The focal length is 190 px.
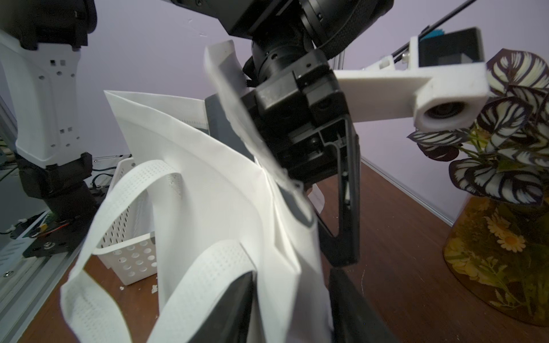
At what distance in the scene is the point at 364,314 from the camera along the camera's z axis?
2.59 inches

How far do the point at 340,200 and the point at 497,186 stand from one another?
194 mm

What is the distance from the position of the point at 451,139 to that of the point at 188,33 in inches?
25.90

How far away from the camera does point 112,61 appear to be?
1.703ft

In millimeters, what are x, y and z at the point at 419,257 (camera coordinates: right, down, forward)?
(245, 143, 348)

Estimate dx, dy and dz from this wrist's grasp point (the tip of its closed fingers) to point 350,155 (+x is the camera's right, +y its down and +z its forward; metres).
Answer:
(0.038, -0.060, 0.016)

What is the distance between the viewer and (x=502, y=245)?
0.819ft

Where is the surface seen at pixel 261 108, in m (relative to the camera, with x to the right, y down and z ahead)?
(-0.013, -0.036, 0.114)

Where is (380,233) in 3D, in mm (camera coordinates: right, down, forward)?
(199, 118, 400)

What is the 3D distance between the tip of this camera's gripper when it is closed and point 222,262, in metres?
0.03

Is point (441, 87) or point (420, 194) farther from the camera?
point (420, 194)

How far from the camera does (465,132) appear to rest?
0.678 feet

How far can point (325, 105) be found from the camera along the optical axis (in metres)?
0.11

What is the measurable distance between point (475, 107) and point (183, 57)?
0.67 meters

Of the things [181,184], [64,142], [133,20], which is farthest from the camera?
[133,20]

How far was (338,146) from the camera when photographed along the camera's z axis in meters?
0.12

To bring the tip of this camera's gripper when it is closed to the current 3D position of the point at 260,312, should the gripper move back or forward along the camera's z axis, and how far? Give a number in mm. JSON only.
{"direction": "back", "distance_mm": 18}

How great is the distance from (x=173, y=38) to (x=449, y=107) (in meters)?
0.67

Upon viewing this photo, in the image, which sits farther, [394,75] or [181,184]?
[181,184]

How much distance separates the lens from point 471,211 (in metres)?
0.29

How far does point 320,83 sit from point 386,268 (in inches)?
13.27

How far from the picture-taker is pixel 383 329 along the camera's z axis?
6.1 cm

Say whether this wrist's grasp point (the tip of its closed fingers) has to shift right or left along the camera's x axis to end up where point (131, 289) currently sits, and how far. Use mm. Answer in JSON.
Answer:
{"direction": "left", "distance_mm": 240}

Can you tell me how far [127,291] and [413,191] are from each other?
641 mm

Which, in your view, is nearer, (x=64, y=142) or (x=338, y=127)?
(x=338, y=127)

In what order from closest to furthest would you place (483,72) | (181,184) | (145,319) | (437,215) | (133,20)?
(483,72), (181,184), (145,319), (437,215), (133,20)

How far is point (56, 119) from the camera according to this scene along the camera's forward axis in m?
0.30
